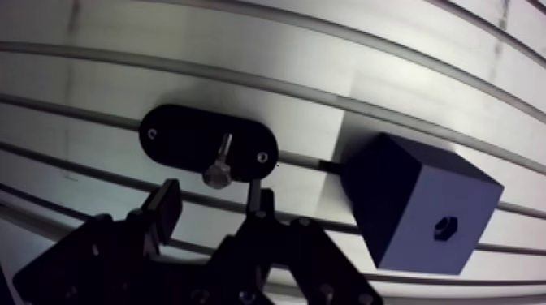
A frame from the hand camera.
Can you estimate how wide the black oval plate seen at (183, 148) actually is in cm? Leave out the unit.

4.4

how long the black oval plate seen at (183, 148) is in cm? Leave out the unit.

10.4

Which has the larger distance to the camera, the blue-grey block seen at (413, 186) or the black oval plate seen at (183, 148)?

black oval plate

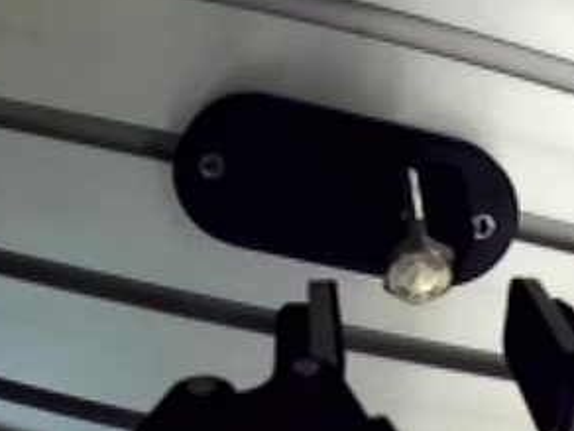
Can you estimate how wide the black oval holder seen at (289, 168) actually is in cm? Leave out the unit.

4.4

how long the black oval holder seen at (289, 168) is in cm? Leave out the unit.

10.3

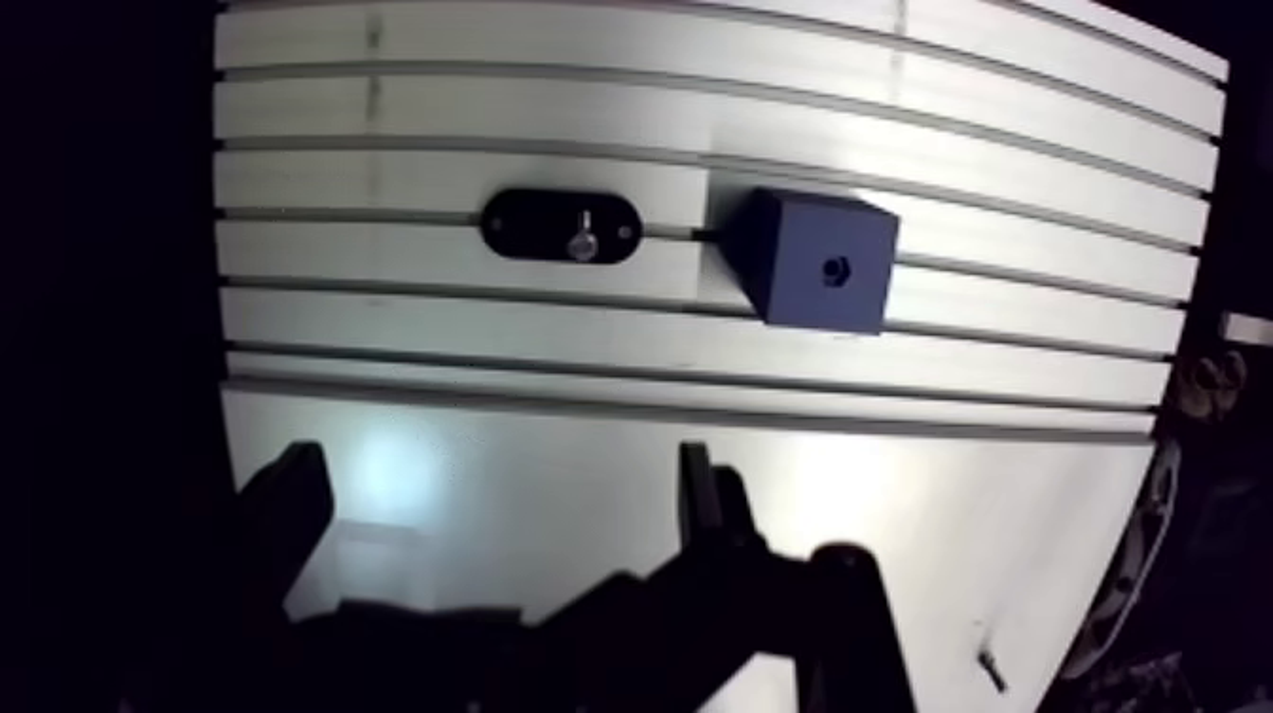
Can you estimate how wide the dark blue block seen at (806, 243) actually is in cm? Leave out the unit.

7.6

